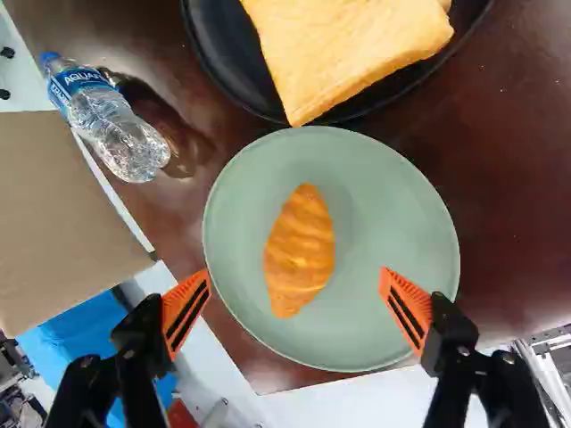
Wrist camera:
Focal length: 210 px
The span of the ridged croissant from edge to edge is 66 mm.
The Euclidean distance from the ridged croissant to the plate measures 87 mm.
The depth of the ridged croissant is 185 mm.
